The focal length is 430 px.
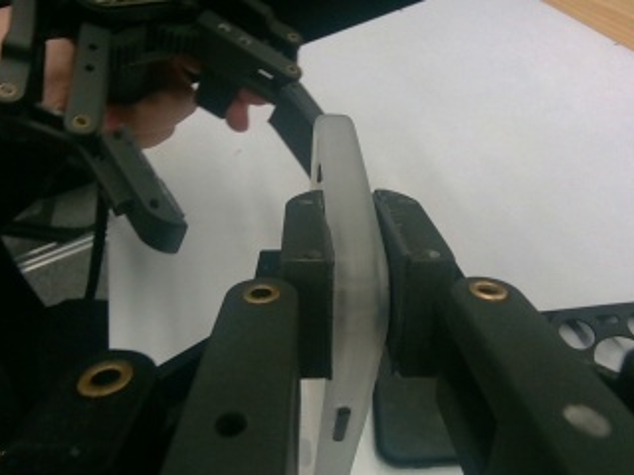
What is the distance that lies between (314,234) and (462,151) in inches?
11.86

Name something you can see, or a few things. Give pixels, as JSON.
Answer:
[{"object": "case", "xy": [341, 167]}]

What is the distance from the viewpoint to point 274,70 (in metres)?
0.18

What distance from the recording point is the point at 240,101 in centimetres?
20.7

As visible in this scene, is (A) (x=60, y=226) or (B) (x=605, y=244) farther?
(A) (x=60, y=226)

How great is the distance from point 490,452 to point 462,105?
376 millimetres

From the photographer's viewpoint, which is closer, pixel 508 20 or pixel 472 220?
pixel 472 220

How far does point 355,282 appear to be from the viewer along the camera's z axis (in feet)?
0.27

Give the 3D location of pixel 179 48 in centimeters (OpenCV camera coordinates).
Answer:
(-5.8, -7.9, 18.0)

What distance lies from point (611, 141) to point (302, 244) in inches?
13.52

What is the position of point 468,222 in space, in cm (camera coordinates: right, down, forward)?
(10.8, -1.1, 30.7)

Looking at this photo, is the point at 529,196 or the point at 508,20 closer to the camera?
the point at 529,196

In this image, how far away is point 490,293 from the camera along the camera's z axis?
7.3 cm

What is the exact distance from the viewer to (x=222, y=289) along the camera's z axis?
0.32 meters

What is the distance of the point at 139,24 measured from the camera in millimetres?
169

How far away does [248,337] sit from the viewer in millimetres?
64

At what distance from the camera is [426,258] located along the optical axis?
0.08 m

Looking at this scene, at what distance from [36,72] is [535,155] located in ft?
1.07
